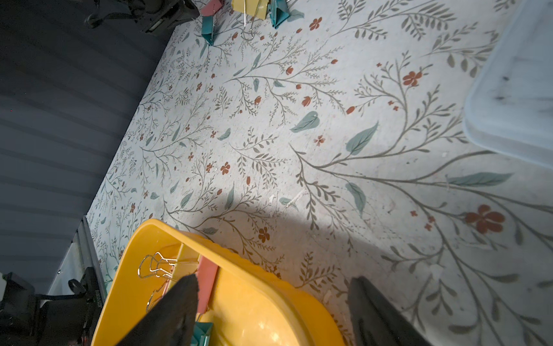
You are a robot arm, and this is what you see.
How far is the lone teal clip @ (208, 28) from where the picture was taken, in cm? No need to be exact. 41 cm
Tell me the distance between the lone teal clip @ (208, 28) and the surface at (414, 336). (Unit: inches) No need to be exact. 19 in
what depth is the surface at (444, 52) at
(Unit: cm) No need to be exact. 16 cm
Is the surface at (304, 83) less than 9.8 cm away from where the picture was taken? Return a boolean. False
